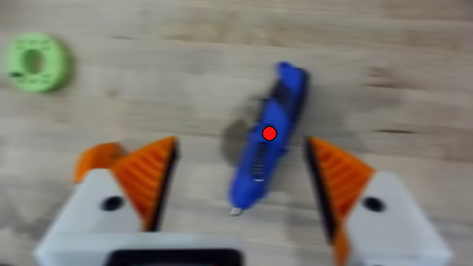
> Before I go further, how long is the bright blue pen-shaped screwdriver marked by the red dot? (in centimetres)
20.0 cm
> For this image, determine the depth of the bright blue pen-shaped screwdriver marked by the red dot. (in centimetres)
34.8 cm
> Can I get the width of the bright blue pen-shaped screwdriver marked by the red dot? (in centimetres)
5.4 cm
